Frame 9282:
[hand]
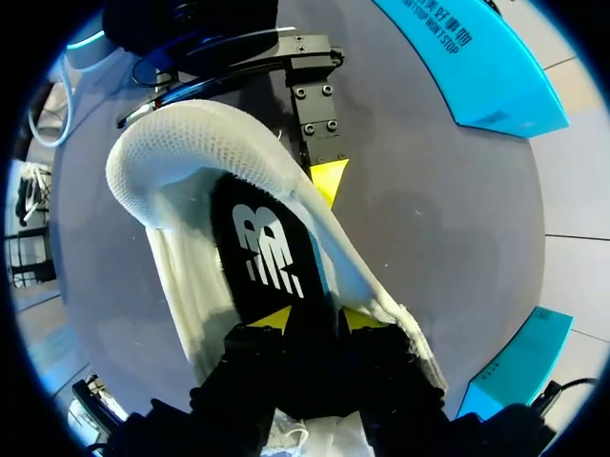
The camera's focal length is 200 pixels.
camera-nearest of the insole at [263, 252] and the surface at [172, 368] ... The insole at [263, 252]
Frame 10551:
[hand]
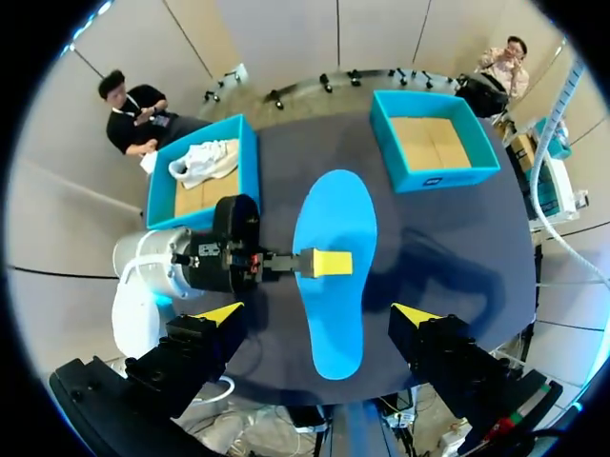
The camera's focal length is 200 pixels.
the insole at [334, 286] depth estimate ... 0.198 m
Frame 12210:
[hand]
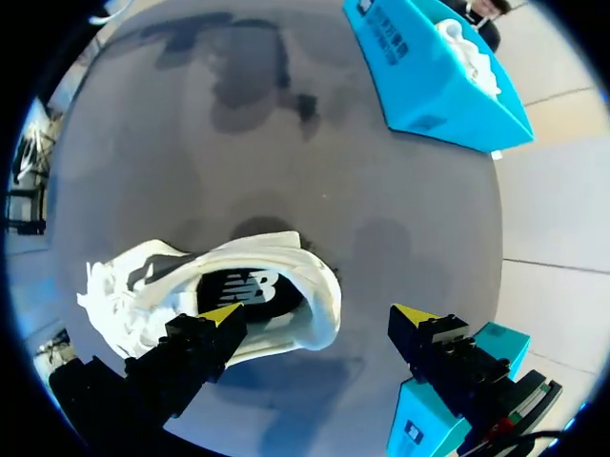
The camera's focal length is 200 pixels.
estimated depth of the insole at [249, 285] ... 0.157 m
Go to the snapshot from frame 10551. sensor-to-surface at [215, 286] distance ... 0.184 m
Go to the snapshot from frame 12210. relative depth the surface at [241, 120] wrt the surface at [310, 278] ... 0.078 m
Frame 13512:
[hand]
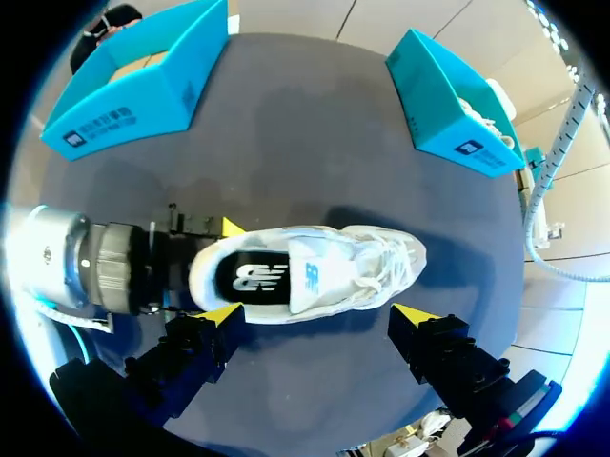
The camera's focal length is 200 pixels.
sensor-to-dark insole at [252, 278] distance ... 0.204 m
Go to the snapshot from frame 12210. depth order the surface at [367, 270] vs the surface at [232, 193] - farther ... The surface at [367, 270]
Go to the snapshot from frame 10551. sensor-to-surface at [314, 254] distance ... 0.183 m
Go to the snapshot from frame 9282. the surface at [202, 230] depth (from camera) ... 0.110 m
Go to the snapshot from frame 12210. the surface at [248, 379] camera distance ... 0.196 m
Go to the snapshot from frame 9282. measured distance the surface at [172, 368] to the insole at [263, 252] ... 0.183 m
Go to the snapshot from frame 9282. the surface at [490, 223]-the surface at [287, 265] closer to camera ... The surface at [287, 265]
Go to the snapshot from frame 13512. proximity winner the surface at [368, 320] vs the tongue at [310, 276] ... The tongue at [310, 276]
